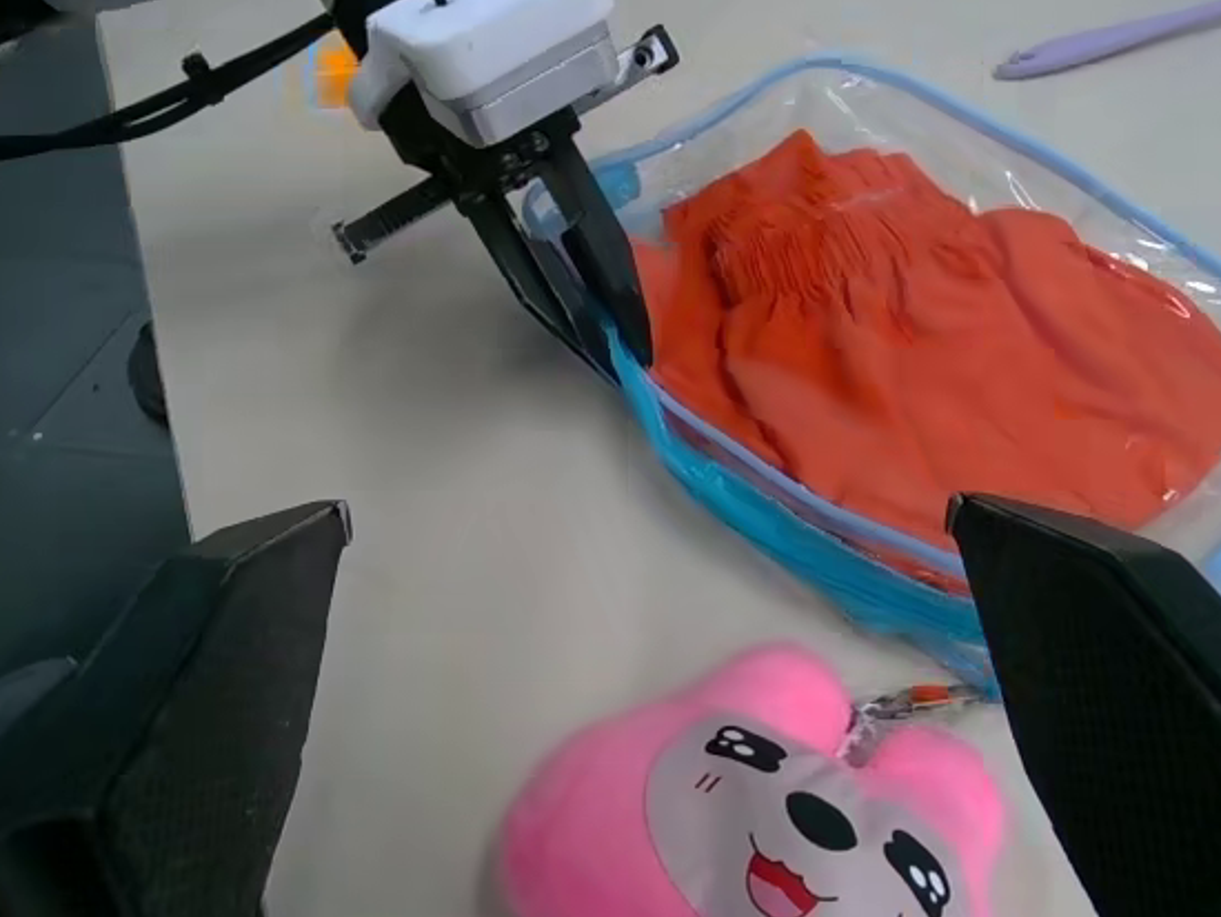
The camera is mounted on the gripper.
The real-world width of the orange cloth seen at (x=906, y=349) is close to 198 mm.
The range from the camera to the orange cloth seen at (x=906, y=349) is 287 mm.
